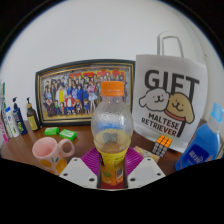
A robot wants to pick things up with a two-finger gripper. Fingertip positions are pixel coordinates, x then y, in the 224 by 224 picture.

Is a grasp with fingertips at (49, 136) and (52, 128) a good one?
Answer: Yes

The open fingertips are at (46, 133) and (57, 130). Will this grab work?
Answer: No

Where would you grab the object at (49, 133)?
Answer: [[55, 135], [59, 128]]

